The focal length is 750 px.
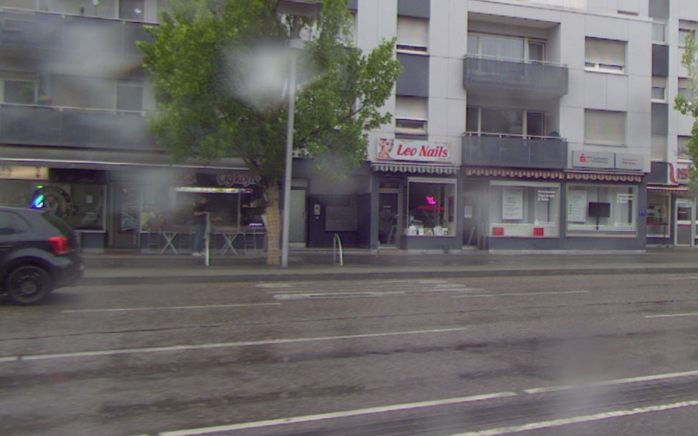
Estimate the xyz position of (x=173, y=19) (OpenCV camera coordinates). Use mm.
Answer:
(-3951, -4381, 17907)

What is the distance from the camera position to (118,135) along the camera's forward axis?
980 inches

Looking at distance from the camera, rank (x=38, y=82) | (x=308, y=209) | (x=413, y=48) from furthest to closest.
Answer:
(x=308, y=209)
(x=413, y=48)
(x=38, y=82)

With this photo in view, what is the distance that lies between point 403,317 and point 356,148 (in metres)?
13.5

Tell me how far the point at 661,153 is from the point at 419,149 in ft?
48.8

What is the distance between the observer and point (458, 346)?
2702 cm

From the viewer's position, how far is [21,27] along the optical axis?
23882mm

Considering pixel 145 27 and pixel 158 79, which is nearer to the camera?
pixel 158 79

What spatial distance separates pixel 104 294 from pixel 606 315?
690cm

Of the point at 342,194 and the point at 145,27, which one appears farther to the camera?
the point at 342,194

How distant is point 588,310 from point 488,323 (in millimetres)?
1817

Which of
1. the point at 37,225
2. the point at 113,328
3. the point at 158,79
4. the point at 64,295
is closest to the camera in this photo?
the point at 113,328

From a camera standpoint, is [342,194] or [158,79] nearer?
[158,79]

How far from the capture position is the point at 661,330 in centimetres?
828

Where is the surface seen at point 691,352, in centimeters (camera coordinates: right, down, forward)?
(345, 131, 712)

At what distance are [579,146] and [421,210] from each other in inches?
272

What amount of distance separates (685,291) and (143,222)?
17760 millimetres

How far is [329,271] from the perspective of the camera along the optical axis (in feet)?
47.2

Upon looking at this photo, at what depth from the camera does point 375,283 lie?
42.1ft

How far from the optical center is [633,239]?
94.7 ft

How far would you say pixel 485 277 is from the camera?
14011 mm

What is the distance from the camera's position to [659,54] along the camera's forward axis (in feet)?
113

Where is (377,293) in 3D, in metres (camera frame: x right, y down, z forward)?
(0.47, 1.11, 11.41)
